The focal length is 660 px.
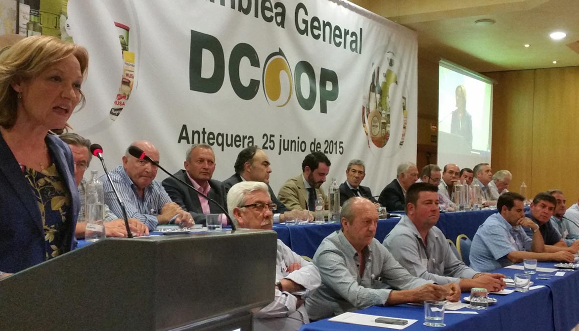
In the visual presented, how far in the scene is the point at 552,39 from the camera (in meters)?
8.49

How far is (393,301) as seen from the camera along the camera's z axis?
8.44 ft

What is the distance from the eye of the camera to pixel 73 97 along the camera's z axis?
1155 mm

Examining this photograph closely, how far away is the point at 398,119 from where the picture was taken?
26.1 feet

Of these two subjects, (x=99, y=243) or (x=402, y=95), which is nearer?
(x=99, y=243)

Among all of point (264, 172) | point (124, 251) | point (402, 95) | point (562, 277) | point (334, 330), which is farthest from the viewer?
point (402, 95)

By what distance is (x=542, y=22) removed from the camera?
25.0 ft

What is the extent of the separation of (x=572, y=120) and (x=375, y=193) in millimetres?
4628

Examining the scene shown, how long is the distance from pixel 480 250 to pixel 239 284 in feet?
12.4

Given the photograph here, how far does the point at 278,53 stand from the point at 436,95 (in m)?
5.39

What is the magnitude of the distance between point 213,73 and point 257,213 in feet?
9.27

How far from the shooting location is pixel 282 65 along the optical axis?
240 inches

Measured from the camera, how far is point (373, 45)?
24.3ft

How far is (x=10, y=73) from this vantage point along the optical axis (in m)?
1.11

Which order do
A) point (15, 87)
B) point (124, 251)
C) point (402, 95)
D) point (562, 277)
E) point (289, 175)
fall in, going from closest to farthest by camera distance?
point (124, 251) < point (15, 87) < point (562, 277) < point (289, 175) < point (402, 95)

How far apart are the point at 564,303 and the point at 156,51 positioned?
3.20m

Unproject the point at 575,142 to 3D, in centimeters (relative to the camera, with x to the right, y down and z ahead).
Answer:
(457, -37, 1041)

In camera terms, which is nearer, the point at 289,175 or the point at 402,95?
the point at 289,175

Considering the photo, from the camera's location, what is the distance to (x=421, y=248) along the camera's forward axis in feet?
11.5

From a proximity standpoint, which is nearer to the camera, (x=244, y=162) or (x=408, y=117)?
(x=244, y=162)

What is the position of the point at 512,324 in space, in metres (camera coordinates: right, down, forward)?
(0.88, 0.62, 2.54)

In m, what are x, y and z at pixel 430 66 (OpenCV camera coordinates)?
(2.22, -1.56, 10.36)

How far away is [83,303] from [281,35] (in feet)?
17.7
